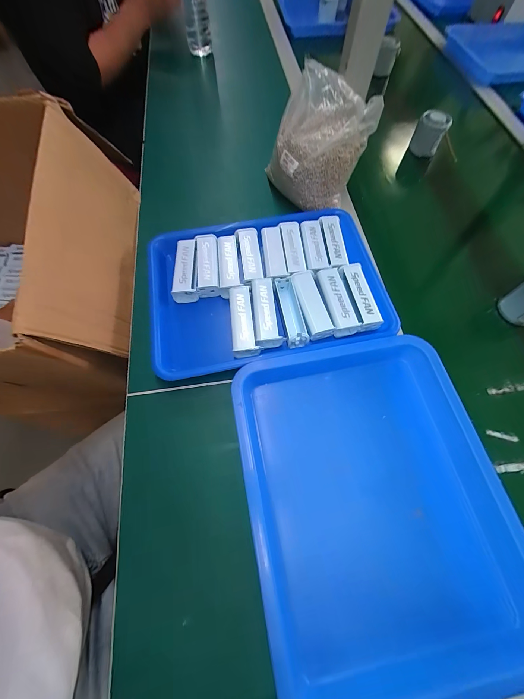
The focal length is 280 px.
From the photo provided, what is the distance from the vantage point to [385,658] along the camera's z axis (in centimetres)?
26.6

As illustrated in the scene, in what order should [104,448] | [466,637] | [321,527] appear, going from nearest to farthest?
[466,637] → [321,527] → [104,448]

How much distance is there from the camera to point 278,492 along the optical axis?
37.6 centimetres

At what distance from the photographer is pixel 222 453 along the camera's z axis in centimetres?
41.4

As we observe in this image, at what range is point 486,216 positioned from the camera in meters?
0.717

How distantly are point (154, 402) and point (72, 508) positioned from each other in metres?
0.233

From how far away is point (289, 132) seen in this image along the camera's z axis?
443mm

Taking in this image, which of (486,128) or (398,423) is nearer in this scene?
(398,423)

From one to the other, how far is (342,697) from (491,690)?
12.2cm

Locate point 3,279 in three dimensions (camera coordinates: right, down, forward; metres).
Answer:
(-0.611, -0.165, 0.660)

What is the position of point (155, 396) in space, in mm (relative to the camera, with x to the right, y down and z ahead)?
(-155, 69, 409)

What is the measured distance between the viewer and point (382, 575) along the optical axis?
12.75 inches

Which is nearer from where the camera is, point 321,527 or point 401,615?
point 401,615

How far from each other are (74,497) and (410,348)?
56.3 cm

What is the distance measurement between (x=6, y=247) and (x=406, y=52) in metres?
1.850

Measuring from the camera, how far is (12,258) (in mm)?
676

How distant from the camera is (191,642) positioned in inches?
11.72

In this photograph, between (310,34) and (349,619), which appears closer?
(349,619)

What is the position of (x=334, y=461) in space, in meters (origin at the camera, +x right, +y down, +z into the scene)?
(0.102, 0.158, 0.396)

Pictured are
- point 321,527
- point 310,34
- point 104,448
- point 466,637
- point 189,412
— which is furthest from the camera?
point 310,34

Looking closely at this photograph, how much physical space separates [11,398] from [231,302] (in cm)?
64.6

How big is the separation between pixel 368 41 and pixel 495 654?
699 mm

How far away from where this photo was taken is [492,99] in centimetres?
68.3
